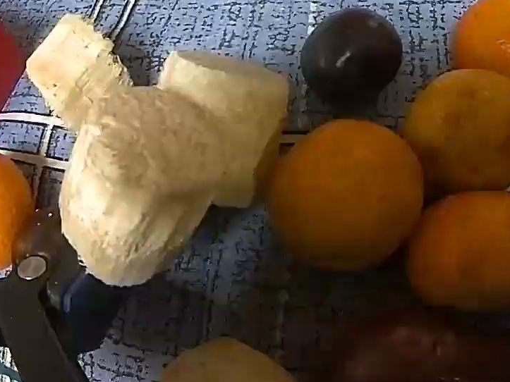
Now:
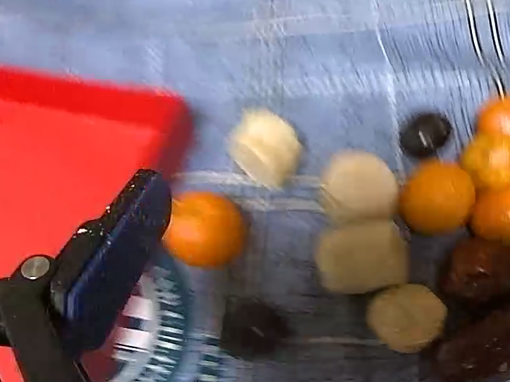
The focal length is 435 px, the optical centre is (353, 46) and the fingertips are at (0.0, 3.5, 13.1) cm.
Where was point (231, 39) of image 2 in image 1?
out of view
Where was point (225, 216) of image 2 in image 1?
out of view
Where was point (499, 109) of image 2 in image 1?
[498, 13]
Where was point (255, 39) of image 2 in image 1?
out of view
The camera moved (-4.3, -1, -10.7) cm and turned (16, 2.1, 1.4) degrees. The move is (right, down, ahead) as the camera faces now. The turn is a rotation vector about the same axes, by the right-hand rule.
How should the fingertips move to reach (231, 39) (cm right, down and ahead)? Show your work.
Same point in image 1: out of view, so can't triangulate
Estimated depth ≈ 28.6 cm
Right of the camera ≈ -8.3 cm
Down from the camera ≈ -0.5 cm
From the fingertips = (right, down, depth) - fingertips = (-8.3, -0.5, 28.6) - (0.0, 3.5, 13.1) = (-8.3, -4.0, 15.5) cm
Between the fingers? no
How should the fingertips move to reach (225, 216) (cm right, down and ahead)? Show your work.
Same point in image 1: out of view, so can't triangulate
Estimated depth ≈ 17.0 cm
Right of the camera ≈ -5.5 cm
Down from the camera ≈ 7.2 cm
From the fingertips = (right, down, depth) - fingertips = (-5.5, 7.2, 17.0) - (0.0, 3.5, 13.1) = (-5.5, 3.7, 3.9) cm
Between the fingers? no
